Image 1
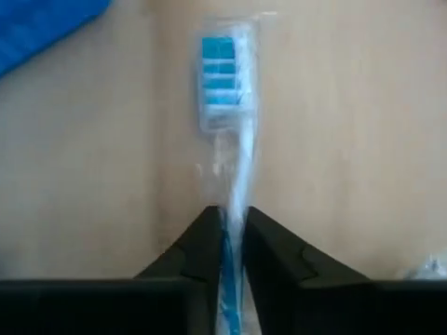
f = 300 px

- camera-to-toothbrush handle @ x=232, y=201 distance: 0.12m.
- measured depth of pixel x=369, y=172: 0.13m.
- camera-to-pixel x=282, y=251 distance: 0.07m.
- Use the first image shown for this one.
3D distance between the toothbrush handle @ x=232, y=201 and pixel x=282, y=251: 0.05m.
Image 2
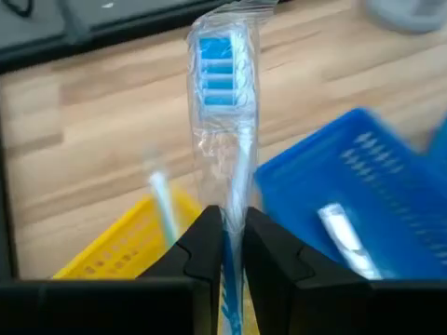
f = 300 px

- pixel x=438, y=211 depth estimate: 0.23m.
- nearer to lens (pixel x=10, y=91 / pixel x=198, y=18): Pixel x=10, y=91.
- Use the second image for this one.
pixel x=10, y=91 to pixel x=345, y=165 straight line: 0.34m.
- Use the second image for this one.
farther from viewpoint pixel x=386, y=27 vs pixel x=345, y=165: Pixel x=386, y=27.
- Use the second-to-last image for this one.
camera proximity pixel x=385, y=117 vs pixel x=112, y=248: Pixel x=112, y=248.
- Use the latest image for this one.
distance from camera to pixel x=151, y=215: 0.21m.
